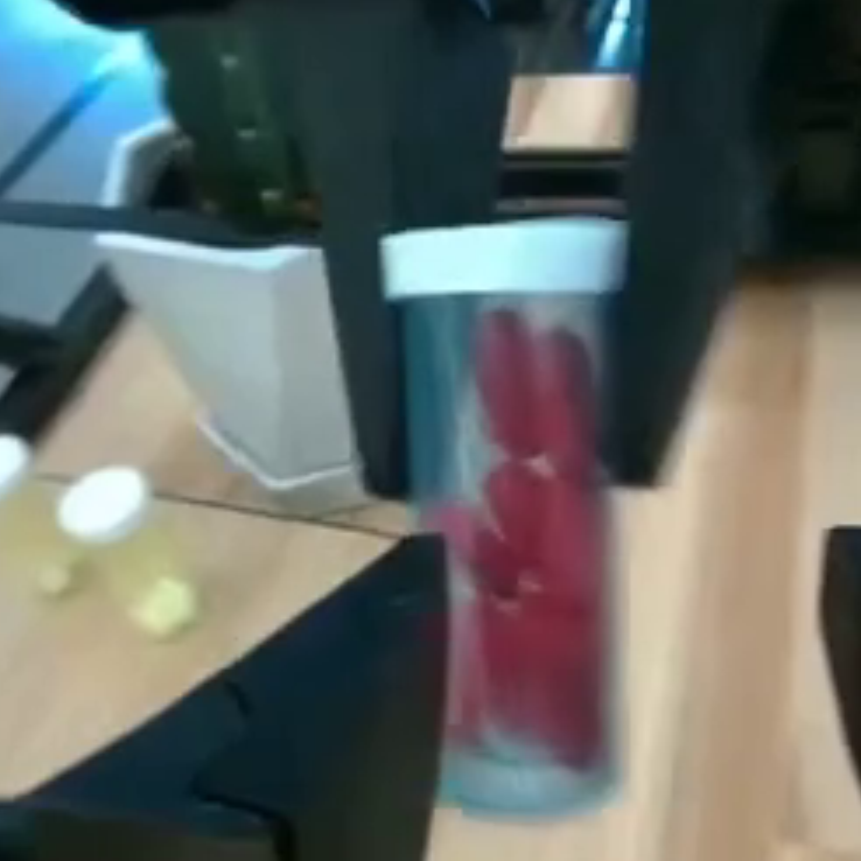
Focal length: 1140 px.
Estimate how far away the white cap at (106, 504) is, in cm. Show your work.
Real size ≈ 2.6 cm
Edge pixels: (75, 536), (137, 474)
Apparent size = √((137 - 75)² + (536 - 474)²) = 88 px
Depth = focal length · real size / apparent size = 1140 · 2.6 / 88 = 33.7 cm
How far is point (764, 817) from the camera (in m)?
0.358
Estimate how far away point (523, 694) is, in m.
0.120
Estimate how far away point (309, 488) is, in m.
0.465
